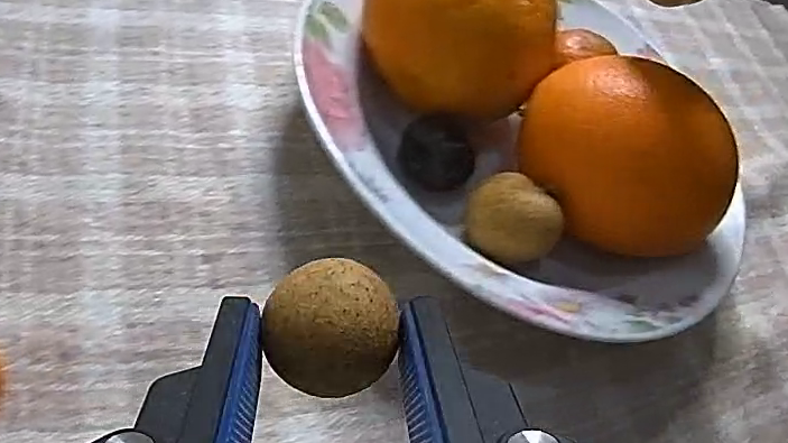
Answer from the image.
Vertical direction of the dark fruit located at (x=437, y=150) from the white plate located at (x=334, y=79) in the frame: down
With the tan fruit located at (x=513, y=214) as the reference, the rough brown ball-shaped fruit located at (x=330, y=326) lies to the left in the picture.
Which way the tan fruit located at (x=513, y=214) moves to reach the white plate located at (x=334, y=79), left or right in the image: left.
